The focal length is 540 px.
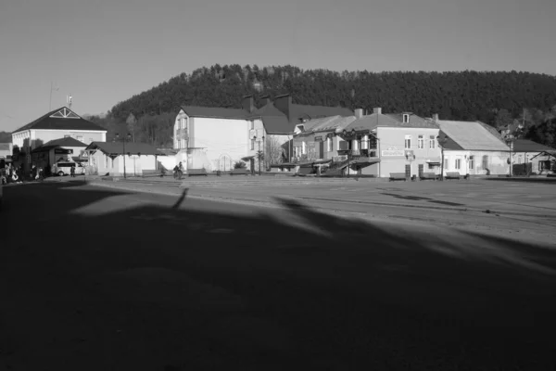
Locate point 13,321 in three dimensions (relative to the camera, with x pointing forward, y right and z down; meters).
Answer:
(6.05, -2.95, 1.52)

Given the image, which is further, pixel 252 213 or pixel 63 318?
pixel 252 213

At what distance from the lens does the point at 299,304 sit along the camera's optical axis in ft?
21.8

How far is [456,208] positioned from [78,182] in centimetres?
3836

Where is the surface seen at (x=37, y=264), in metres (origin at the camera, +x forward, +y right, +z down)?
(9.53, -4.23, 1.39)

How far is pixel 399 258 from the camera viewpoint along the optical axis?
1012cm

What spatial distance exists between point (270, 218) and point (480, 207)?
30.8 feet

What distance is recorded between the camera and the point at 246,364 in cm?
469

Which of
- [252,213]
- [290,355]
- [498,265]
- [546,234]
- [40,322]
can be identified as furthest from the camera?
[252,213]

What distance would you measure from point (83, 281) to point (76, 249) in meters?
3.33

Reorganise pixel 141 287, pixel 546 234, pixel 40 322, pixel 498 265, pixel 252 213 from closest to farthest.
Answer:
pixel 40 322, pixel 141 287, pixel 498 265, pixel 546 234, pixel 252 213

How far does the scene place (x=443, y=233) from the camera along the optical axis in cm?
1420

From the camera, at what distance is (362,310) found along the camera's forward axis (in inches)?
252

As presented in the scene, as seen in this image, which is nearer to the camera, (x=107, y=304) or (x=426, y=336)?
(x=426, y=336)

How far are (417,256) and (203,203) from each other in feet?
50.8

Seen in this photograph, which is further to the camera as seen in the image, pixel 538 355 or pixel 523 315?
pixel 523 315

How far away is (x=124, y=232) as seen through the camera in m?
13.8

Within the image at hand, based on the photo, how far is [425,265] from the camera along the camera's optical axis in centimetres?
935

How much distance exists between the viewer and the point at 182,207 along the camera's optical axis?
73.0 feet

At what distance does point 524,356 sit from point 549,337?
2.35 ft

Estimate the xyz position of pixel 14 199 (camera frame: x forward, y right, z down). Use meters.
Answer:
(27.08, -13.16, 0.72)

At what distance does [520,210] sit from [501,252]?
35.6 ft

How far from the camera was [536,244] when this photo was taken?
12.4m
